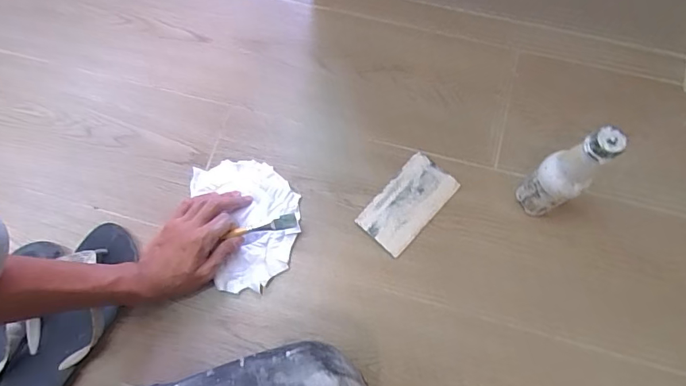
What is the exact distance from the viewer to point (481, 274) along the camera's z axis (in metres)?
0.586

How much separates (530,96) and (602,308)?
298 millimetres

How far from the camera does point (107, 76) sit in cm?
64.7

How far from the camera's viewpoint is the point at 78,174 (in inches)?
24.34

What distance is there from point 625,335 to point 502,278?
15.6 centimetres

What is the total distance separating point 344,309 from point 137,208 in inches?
12.20

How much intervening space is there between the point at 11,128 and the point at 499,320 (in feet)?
2.329

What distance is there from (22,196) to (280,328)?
39.5 centimetres

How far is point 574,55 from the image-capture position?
64.7 centimetres

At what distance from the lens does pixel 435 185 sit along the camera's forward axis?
0.609 meters

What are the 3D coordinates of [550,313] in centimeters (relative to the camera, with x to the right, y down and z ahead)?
(26.2, 15.2, 56.6)

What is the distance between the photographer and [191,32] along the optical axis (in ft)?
2.173

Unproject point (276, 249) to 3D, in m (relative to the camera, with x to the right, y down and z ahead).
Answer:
(-0.088, 0.074, 0.592)

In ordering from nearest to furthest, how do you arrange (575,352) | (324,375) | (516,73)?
(324,375) → (575,352) → (516,73)

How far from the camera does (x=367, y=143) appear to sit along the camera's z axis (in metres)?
0.630

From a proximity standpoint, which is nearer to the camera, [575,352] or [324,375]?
[324,375]

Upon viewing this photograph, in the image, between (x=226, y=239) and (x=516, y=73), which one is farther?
(x=516, y=73)

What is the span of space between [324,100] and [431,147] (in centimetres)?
16.6

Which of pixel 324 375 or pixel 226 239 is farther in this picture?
pixel 226 239

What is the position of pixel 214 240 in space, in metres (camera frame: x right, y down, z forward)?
(-0.159, 0.059, 0.556)

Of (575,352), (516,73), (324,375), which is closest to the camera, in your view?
(324,375)

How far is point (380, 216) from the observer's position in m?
0.598

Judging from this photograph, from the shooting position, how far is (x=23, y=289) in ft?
1.453
